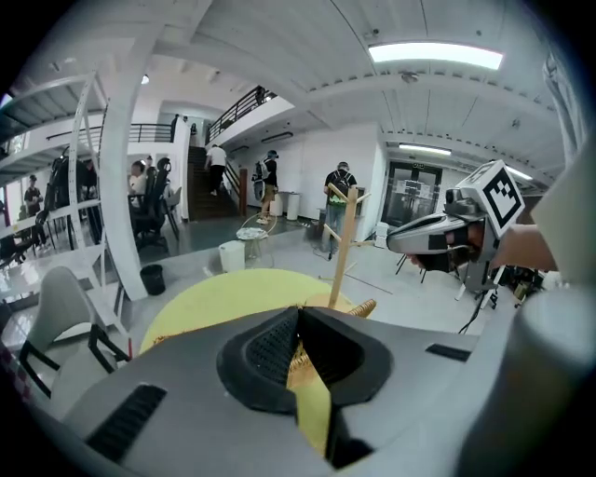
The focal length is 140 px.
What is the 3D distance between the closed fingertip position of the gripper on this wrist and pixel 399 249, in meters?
0.14

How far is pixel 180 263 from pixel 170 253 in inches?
7.04

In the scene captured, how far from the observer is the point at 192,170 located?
95.33 inches

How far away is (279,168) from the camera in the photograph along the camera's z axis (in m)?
3.95

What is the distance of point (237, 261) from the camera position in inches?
61.98

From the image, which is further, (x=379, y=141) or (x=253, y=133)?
(x=253, y=133)

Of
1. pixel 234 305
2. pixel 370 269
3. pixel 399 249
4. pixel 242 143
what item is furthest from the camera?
pixel 242 143

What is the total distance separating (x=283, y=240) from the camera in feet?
8.59

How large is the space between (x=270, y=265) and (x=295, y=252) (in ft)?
2.11

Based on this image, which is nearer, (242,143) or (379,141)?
(379,141)

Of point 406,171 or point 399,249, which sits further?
point 406,171

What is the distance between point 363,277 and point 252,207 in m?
4.44

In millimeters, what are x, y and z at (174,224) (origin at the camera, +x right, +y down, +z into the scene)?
(-2074, -224, 1894)

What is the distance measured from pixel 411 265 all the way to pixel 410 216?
2927 mm

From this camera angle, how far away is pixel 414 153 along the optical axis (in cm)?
298.3

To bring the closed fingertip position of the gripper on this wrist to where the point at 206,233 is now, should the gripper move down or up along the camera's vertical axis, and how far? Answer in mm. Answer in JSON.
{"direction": "up", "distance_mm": 122}

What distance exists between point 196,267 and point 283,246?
5.007ft

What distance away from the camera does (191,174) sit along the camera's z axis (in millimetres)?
2433

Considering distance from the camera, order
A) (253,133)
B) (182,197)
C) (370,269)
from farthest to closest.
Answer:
1. (253,133)
2. (182,197)
3. (370,269)

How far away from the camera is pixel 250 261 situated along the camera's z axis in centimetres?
205.0

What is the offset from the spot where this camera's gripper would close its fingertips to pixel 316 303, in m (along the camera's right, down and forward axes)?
(0.043, 0.141, 0.280)

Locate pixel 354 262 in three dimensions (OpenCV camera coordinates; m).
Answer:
(0.958, 0.429, 2.307)

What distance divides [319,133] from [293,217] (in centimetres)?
226.7

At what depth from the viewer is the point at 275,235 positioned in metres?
2.44

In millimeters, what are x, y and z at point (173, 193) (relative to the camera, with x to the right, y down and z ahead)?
(-1885, -667, 1653)

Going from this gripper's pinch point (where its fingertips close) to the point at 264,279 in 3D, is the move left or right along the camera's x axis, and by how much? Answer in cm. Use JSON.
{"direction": "left", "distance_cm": 14.1}

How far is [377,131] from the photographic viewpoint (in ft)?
7.76
